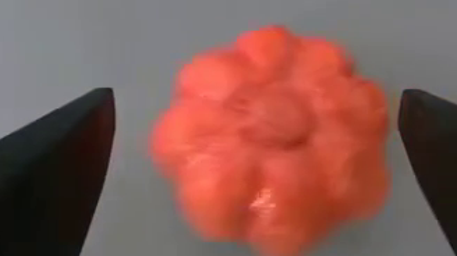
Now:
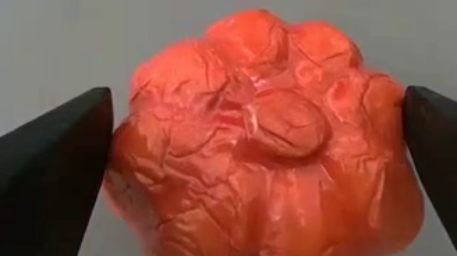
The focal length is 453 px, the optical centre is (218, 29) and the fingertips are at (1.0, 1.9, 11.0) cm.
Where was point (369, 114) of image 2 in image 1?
[350, 112]
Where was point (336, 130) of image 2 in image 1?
[320, 123]
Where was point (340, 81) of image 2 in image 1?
[329, 86]
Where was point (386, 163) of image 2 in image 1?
[359, 150]
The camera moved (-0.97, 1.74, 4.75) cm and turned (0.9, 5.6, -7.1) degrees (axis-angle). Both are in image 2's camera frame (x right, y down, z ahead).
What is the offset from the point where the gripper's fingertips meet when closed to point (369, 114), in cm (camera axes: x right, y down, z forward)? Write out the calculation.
Same point in image 1: (350, 112)
Lens distortion: small
Corrected for the turn = (350, 112) rotated by (-0.9, -5.6, 7.1) degrees = (292, 130)
Disparity in x = 292 - 369 = -77 px
Pixels from centre = 292 - 218 = 74 px
Depth = (focal length * move right - pixels from centre * move ahead) / disparity = (453 * (-0.97) - 74 * 4.75) / (-77) = (-439.41 - 351.5) / (-77) = -790.91 / (-77) = 10.3 cm
Right of the camera = (x - centre x) * depth / focal length = (369 - 218) * 10.3 / 453 = 3.4 cm
Down from the camera = (y - centre y) * depth / focal length = (114 - 29) * 10.3 / 453 = 1.9 cm
Offset = (right, down, depth) - fingertips = (3.4, 1.9, 10.3) - (1.0, 1.9, 11.0) = (2.4, 0.0, -0.7) cm
Between the fingers? maybe
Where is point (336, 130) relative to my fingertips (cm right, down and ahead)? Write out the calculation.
Same point in image 1: (320, 123)
Lens distortion: small
Corrected for the turn = (320, 123) rotated by (-0.9, -5.6, 7.1) degrees = (262, 138)
Disparity in x = 262 - 336 = -74 px
Pixels from centre = 262 - 218 = 44 px
Depth = (focal length * move right - pixels from centre * move ahead) / disparity = (453 * (-0.97) - 44 * 4.75) / (-74) = (-439.41 - 209) / (-74) = -648.41 / (-74) = 8.8 cm
Right of the camera = (x - centre x) * depth / focal length = (336 - 218) * 8.8 / 453 = 2.3 cm
Down from the camera = (y - centre y) * depth / focal length = (130 - 29) * 8.8 / 453 = 2.0 cm
Offset = (right, down, depth) - fingertips = (2.3, 2.0, 8.8) - (1.0, 1.9, 11.0) = (1.3, 0.1, -2.2) cm
Between the fingers? yes
